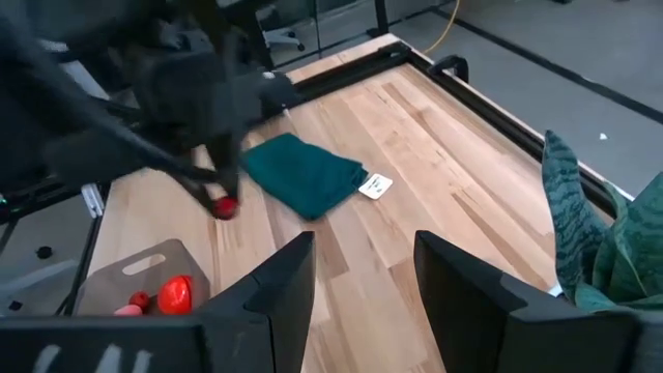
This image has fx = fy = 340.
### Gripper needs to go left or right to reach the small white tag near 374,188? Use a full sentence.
From the hand's current position, the small white tag near 374,188 is to the right.

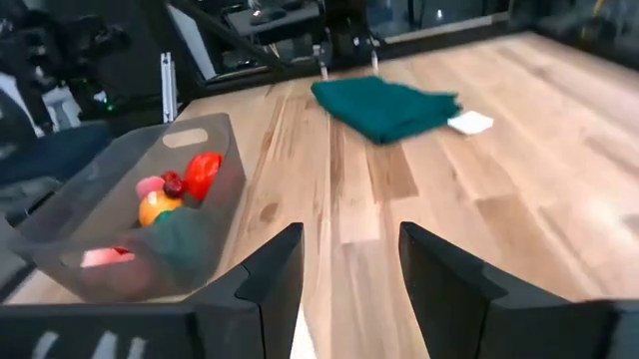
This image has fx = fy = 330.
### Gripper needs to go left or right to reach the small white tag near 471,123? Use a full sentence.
From the hand's current position, the small white tag near 471,123 is to the right.

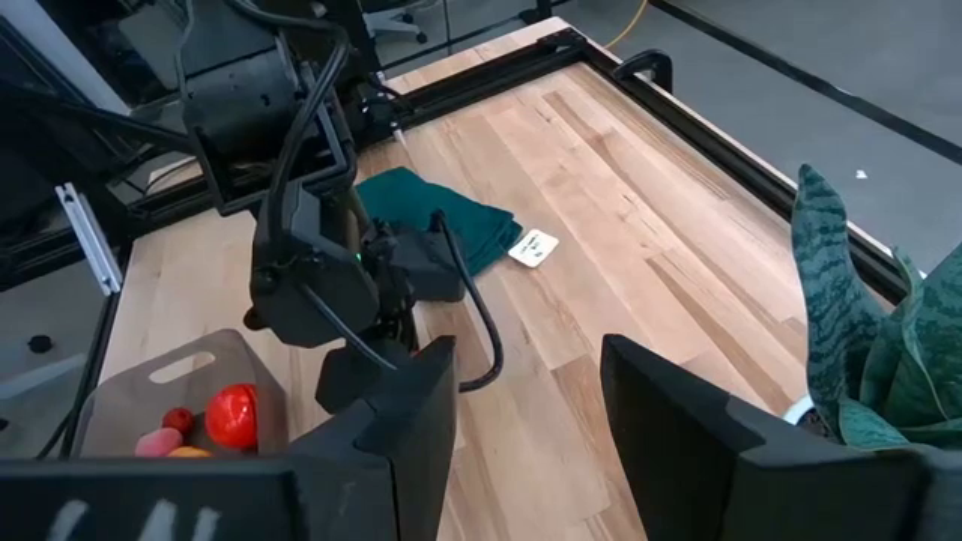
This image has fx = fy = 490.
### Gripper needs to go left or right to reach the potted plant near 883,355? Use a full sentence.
From the hand's current position, the potted plant near 883,355 is to the right.

